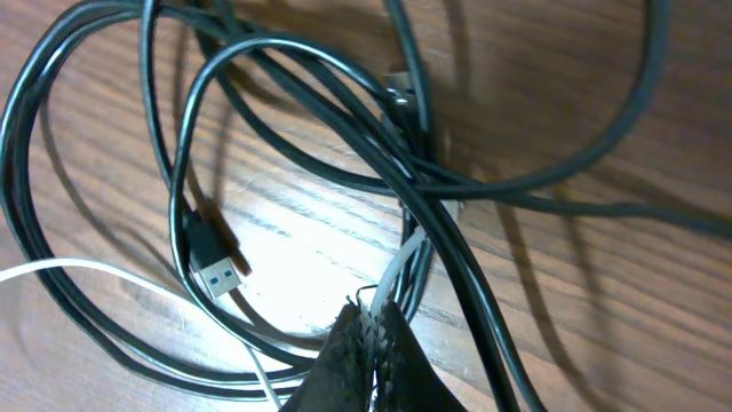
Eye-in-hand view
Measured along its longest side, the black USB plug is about 34 millimeters.
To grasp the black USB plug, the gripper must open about 16 millimeters.
